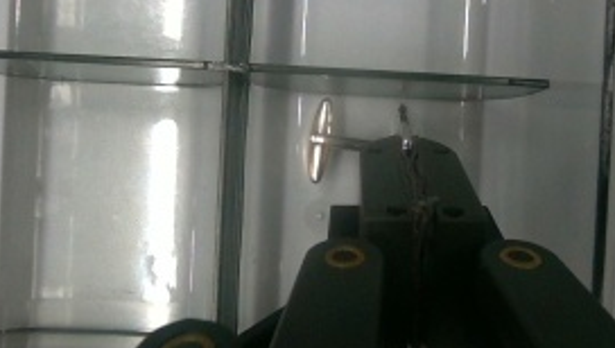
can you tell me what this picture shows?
a dark robotic gripper is reaching up in front of shiny pale grey panels with a thin glass-like shelf edge, beside a small oval metal piece on a stem.

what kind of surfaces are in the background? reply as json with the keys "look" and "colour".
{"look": "shiny, reflective panels", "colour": "pale grey"}

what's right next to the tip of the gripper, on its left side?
a shiny oval metal piece on a thin stem is just left of the gripper's tip.

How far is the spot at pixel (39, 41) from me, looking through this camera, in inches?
4.5 in

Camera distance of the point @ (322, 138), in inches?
4.5 in

